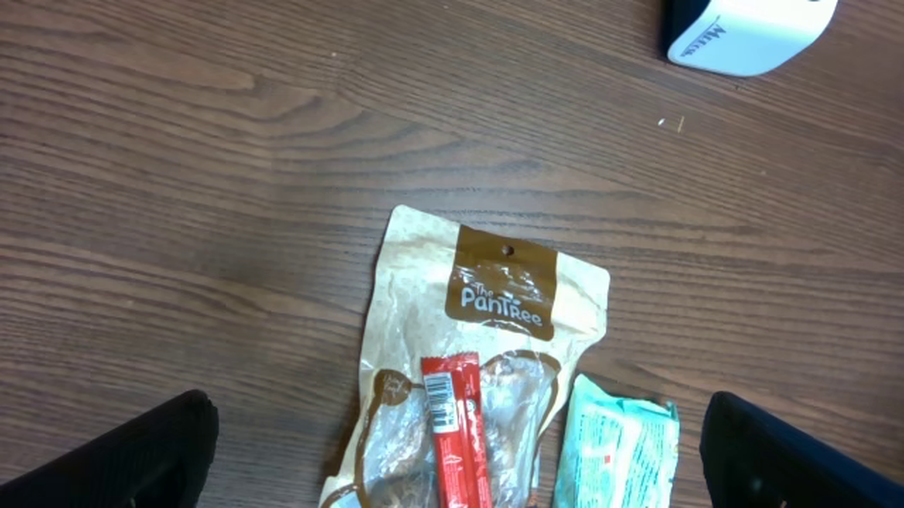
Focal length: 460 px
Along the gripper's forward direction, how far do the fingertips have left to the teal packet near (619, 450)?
13.4 cm.

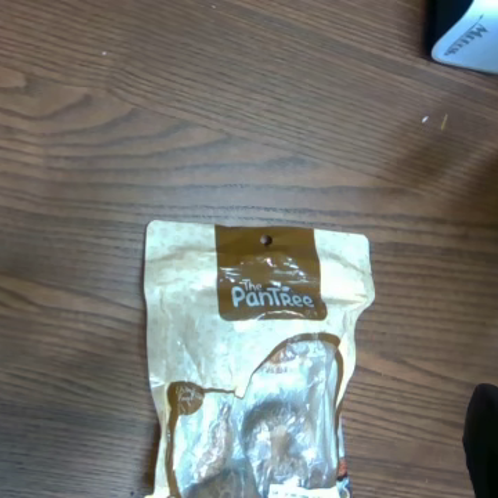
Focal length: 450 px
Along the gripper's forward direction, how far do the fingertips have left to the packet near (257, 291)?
18.2 cm.

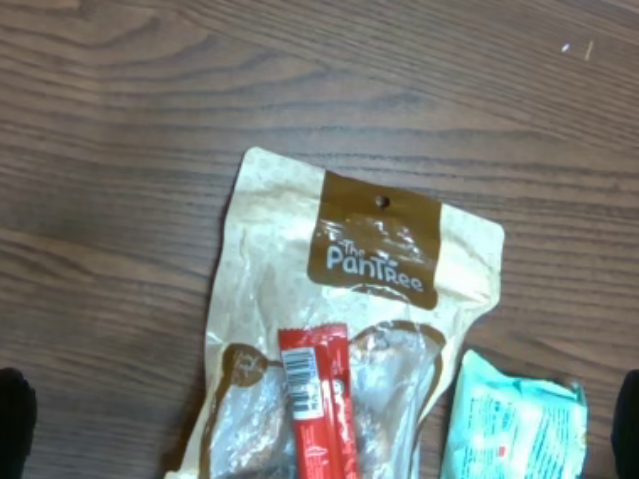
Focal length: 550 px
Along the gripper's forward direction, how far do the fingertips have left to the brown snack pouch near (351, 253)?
16.4 cm.

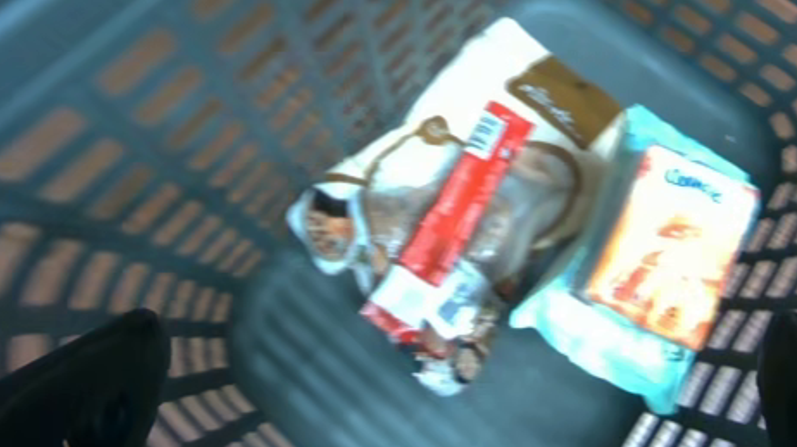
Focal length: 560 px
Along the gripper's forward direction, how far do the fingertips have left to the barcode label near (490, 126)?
26.2 cm.

